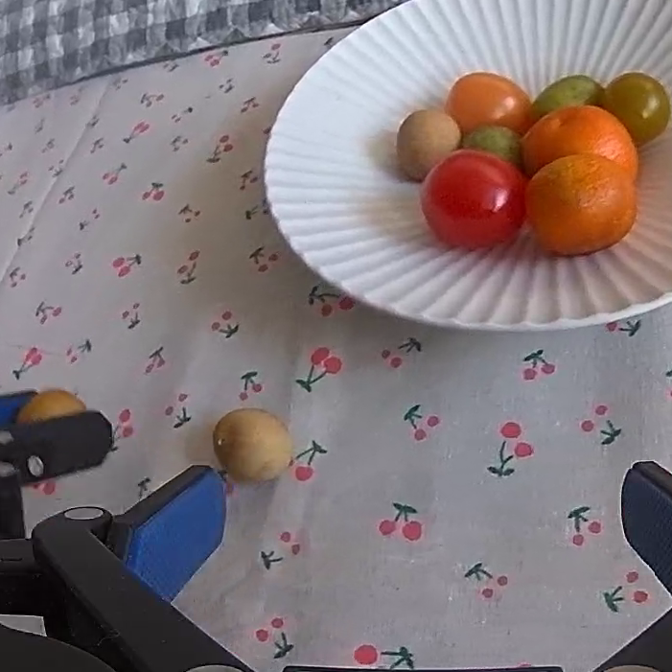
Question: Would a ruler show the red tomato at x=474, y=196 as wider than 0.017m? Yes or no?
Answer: Yes

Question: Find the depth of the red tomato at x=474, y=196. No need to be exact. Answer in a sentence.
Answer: The distance from the camera to the red tomato at x=474, y=196 is 10in.

